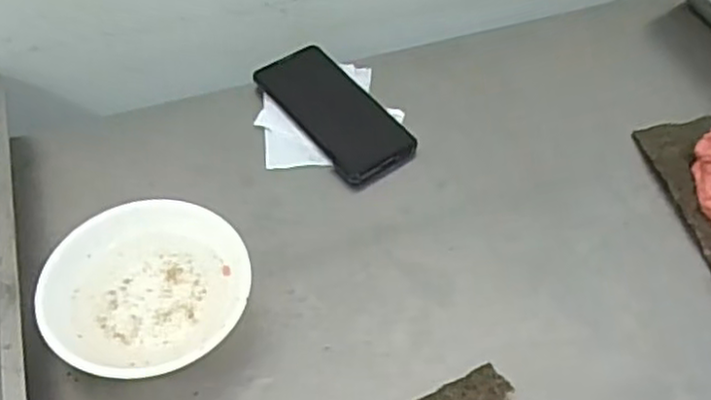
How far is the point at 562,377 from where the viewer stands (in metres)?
0.518

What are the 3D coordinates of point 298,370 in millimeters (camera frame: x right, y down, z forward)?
(-41, 124, 522)

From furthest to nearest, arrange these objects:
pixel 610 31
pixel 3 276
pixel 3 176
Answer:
pixel 610 31
pixel 3 176
pixel 3 276

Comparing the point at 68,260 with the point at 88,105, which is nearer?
the point at 68,260

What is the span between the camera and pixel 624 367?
525mm

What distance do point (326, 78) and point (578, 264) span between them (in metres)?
0.296

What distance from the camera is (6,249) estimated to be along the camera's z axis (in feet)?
1.710

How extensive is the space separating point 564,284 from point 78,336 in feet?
1.191

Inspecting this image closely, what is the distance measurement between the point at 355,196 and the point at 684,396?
29.6 centimetres

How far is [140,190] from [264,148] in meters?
0.116

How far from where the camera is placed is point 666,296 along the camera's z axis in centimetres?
56.3

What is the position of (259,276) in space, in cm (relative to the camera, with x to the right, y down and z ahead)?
(-7.5, 5.9, 56.1)

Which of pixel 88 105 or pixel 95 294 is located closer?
pixel 95 294

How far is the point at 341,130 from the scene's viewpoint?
0.663 m

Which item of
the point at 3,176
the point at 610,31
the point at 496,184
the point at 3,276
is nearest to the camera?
the point at 3,276

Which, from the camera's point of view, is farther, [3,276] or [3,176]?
[3,176]

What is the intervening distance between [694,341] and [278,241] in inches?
12.96

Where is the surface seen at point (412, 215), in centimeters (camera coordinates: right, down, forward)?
(4.8, 1.3, 61.0)

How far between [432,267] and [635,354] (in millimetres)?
163

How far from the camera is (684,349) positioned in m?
0.538

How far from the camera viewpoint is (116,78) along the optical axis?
2.287 feet

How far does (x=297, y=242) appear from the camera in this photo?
58.8 centimetres

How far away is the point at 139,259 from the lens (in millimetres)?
556
